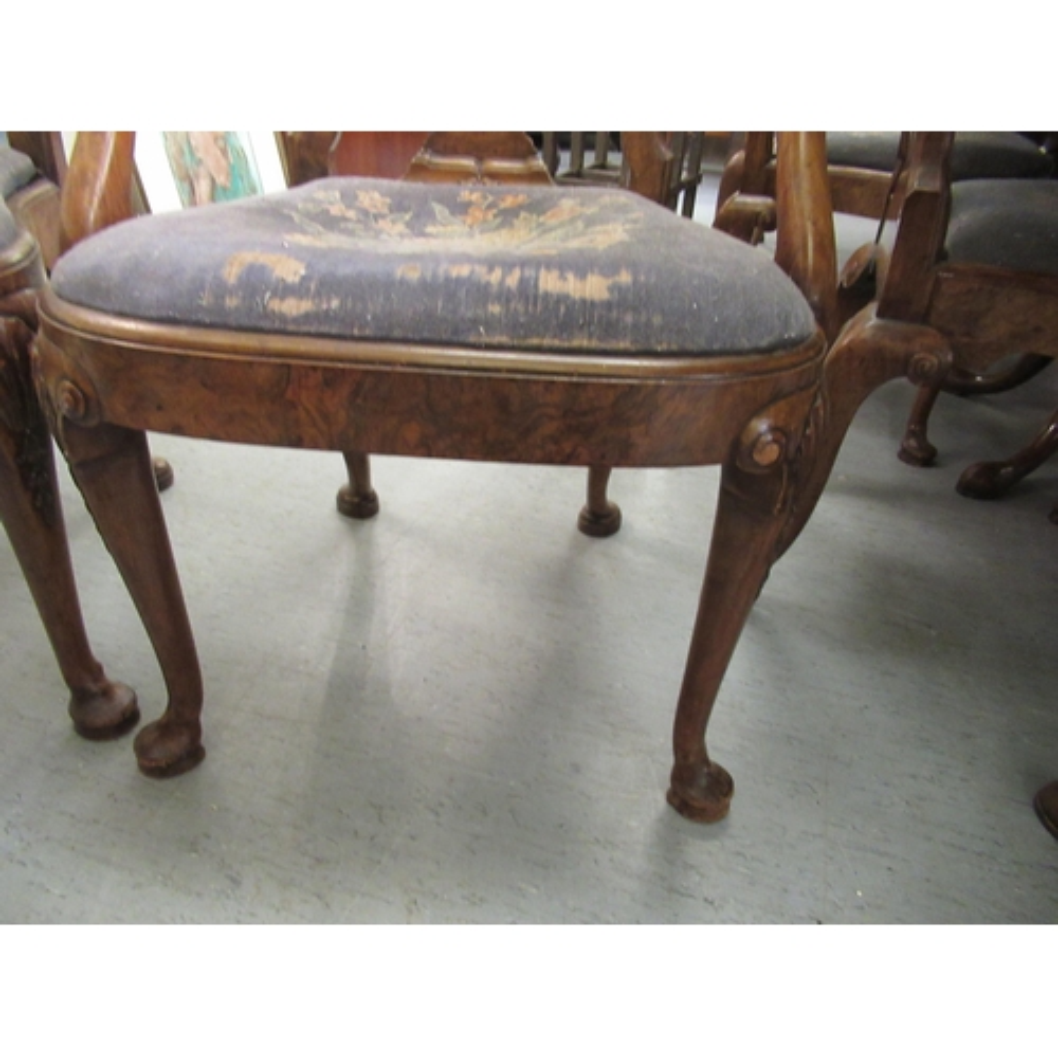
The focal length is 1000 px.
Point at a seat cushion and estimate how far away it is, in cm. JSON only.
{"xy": [447, 274], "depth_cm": 65.6}
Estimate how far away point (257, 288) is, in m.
0.659
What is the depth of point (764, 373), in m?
0.670
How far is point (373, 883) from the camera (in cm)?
89.4
